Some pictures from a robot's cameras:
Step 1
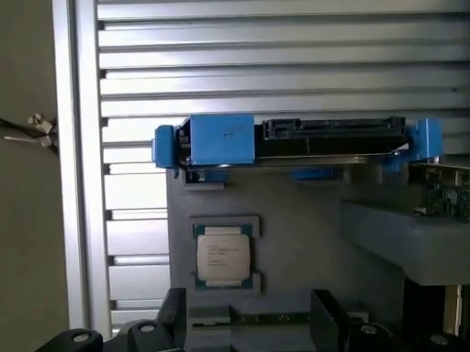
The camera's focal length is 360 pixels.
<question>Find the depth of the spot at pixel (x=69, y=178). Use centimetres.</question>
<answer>From where the picture was taken, the spot at pixel (x=69, y=178) is about 29.4cm away.</answer>
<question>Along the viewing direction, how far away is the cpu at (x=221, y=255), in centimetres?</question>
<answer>The z-distance from the camera to the cpu at (x=221, y=255) is 28.2cm.</answer>
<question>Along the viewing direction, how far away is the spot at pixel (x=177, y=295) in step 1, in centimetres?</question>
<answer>The depth of the spot at pixel (x=177, y=295) in step 1 is 13.7cm.</answer>
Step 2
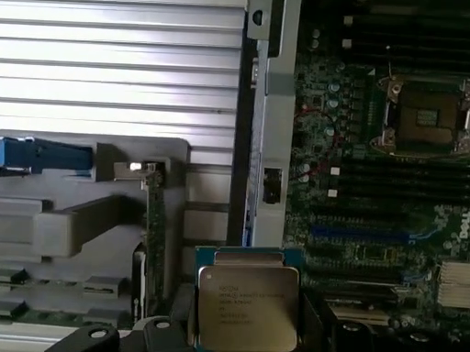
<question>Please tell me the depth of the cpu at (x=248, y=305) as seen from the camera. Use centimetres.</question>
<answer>Looking through the camera, the cpu at (x=248, y=305) is about 13.8cm away.</answer>
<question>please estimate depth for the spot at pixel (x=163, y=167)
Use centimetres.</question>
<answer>The camera sees the spot at pixel (x=163, y=167) at a depth of 33.2cm.</answer>
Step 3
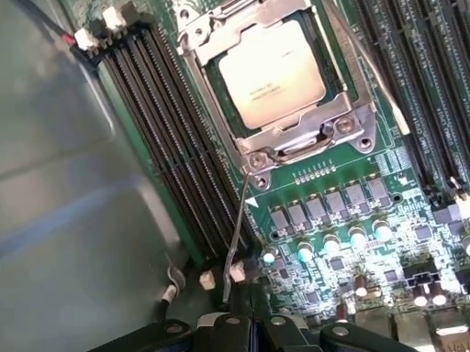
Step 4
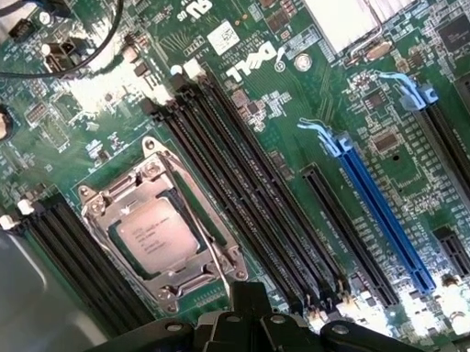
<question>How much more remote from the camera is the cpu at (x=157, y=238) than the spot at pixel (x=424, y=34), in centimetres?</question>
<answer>Compared with the spot at pixel (x=424, y=34), the cpu at (x=157, y=238) is farther from the lens by 4.4cm.</answer>
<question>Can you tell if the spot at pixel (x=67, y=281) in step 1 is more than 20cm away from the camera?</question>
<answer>yes</answer>
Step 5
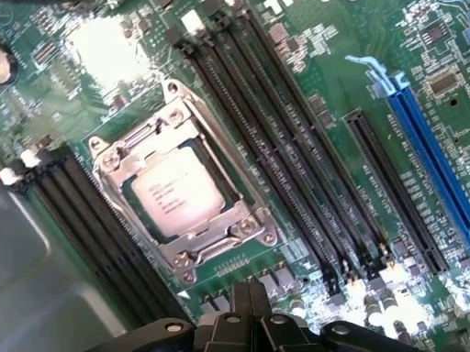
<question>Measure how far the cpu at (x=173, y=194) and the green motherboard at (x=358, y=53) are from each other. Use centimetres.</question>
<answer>The straight-line distance between the cpu at (x=173, y=194) and the green motherboard at (x=358, y=53) is 11.4cm.</answer>
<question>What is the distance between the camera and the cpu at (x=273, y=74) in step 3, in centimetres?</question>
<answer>From where the picture was taken, the cpu at (x=273, y=74) in step 3 is about 17.5cm away.</answer>
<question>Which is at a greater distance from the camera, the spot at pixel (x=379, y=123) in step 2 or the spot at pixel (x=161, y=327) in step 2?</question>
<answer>Depth comparison of the spot at pixel (x=379, y=123) in step 2 and the spot at pixel (x=161, y=327) in step 2: the farther is the spot at pixel (x=379, y=123) in step 2.</answer>
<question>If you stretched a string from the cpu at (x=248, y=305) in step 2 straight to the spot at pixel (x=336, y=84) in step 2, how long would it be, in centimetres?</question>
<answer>Going straight from the cpu at (x=248, y=305) in step 2 to the spot at pixel (x=336, y=84) in step 2 covers 26.5cm.</answer>
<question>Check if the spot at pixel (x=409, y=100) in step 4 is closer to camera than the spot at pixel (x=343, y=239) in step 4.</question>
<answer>yes</answer>
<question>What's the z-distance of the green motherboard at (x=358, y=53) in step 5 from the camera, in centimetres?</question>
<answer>Judging by eye, the green motherboard at (x=358, y=53) in step 5 is 16.9cm from the camera.</answer>
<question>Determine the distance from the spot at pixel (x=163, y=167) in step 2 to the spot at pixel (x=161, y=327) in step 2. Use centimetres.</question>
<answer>Taking depth into account, the spot at pixel (x=163, y=167) in step 2 and the spot at pixel (x=161, y=327) in step 2 are 23.7cm apart.</answer>
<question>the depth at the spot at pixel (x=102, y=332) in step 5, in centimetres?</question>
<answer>The image puts the spot at pixel (x=102, y=332) in step 5 at a depth of 22.5cm.</answer>
